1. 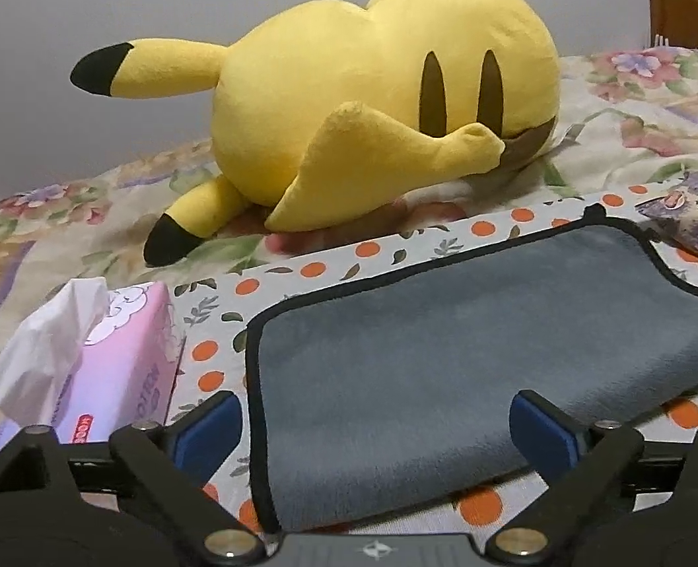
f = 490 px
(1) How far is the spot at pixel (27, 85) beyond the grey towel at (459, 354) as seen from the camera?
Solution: Approximately 39.9 inches
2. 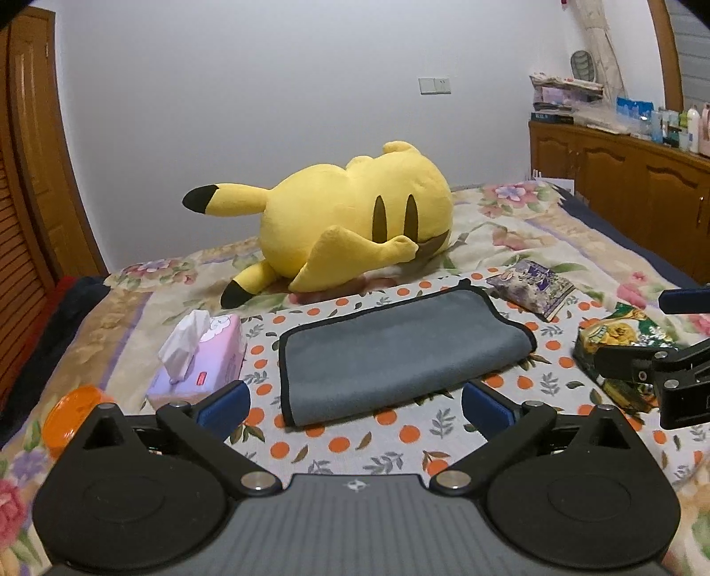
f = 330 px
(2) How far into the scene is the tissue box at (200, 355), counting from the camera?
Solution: Approximately 14.4 inches
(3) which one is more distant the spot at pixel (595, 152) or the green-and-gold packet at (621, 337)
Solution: The spot at pixel (595, 152)
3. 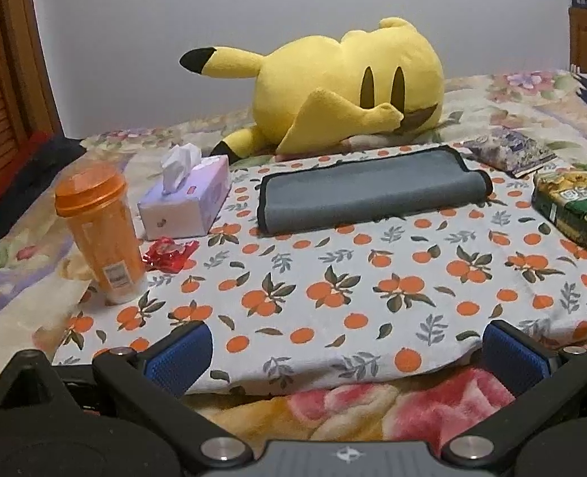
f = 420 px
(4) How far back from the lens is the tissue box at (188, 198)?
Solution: Approximately 20.8 inches
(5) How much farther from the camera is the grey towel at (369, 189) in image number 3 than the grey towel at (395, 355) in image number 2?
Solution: 5.9 inches
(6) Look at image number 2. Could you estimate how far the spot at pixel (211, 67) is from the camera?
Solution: Approximately 46.0 inches
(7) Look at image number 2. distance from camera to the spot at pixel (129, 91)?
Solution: Approximately 43.4 inches
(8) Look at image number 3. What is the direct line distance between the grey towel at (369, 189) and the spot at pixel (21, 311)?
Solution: Approximately 19.7 inches
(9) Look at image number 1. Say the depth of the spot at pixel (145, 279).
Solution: Approximately 19.6 inches
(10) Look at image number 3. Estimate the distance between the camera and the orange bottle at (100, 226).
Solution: Approximately 15.6 inches
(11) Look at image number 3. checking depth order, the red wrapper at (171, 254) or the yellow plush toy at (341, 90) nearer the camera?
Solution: The red wrapper
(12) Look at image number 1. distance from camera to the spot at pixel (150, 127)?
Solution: Approximately 58.0 inches
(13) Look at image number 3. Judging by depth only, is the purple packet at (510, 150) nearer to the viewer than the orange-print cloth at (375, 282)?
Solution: No
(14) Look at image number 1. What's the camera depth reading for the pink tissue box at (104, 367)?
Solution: Approximately 10.4 inches
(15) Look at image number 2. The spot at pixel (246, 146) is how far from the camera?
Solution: Approximately 56.0 inches
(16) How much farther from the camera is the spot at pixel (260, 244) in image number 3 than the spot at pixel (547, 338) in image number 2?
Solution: 4.4 inches
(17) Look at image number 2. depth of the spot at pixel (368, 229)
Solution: Approximately 23.6 inches
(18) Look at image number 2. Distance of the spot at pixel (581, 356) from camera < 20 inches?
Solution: Yes
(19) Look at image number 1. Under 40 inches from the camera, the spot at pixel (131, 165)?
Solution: Yes
